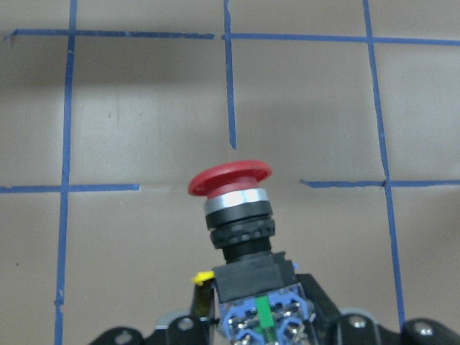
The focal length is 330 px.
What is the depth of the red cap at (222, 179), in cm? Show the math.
Physical span ≈ 4.2 cm
Opposite edges: (188, 188), (270, 168)
Span in the image = √((270 - 188)² + (188 - 168)²) = 84 px
Distance = focal length · physical span / span in the image = 330 · 4.2 / 84 = 16.5 cm
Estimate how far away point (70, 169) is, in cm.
47.0
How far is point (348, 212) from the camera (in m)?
0.501
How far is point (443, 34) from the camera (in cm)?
57.4
